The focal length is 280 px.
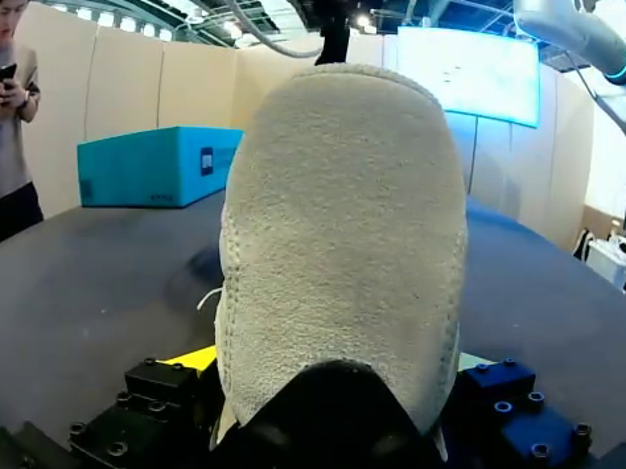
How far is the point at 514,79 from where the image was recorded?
4.349 feet

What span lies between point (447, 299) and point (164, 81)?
2775 mm

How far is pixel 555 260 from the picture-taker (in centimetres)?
27.5

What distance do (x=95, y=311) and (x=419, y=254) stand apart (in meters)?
0.220

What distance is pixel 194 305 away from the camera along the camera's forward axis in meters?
0.185

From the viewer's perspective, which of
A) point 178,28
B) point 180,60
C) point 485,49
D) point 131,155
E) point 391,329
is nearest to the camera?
point 391,329

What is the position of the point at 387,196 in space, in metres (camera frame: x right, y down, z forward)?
(0.021, -0.011, 0.078)

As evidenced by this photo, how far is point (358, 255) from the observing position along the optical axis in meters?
0.077

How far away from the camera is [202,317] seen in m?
0.172

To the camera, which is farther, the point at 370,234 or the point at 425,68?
the point at 425,68

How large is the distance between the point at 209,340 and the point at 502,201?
2452 mm

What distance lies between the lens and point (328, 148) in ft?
0.260

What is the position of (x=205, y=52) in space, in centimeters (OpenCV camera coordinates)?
(-107.8, -177.2, 215.7)

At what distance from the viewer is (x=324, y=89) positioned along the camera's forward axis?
80 mm

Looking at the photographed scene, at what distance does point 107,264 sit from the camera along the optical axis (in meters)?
0.233

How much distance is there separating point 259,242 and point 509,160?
7.981 ft

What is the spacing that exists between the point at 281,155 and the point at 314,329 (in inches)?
2.03

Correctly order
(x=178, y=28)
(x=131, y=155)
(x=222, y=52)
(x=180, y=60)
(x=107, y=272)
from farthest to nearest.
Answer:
(x=178, y=28), (x=222, y=52), (x=180, y=60), (x=131, y=155), (x=107, y=272)

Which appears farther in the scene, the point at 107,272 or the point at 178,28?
the point at 178,28

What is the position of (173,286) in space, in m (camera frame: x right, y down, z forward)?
(-0.116, 0.042, 0.208)

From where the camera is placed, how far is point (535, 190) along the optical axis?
5.932ft

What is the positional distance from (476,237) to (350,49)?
2.368 meters

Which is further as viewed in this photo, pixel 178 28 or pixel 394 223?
pixel 178 28
